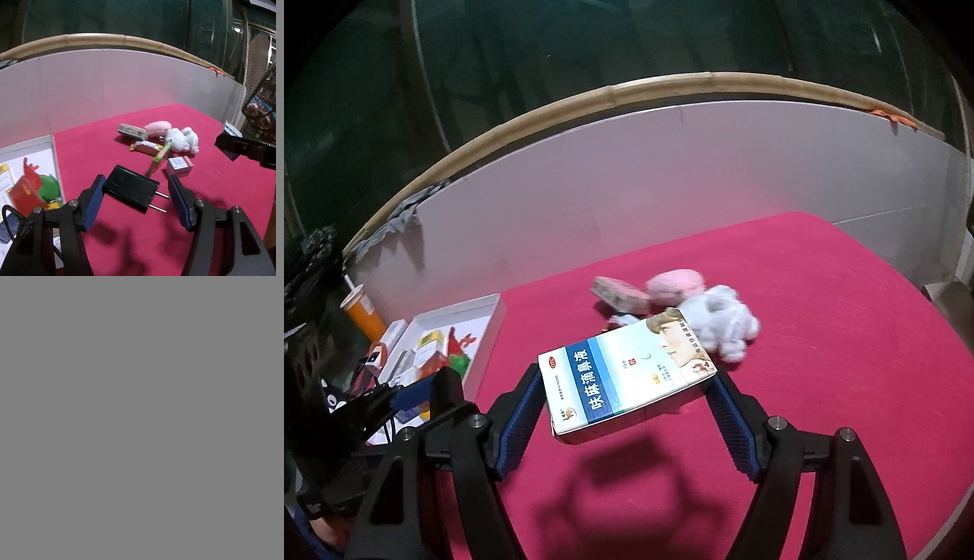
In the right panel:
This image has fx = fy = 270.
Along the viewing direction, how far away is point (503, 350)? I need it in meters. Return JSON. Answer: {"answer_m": 0.372}
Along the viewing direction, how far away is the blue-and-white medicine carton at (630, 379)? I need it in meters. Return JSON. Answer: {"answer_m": 0.099}
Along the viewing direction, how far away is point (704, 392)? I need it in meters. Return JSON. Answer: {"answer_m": 0.108}
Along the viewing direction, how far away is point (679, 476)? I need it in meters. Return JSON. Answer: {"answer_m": 0.181}
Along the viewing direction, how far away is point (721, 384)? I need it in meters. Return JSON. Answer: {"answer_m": 0.095}
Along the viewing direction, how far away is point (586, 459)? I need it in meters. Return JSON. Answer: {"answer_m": 0.214}
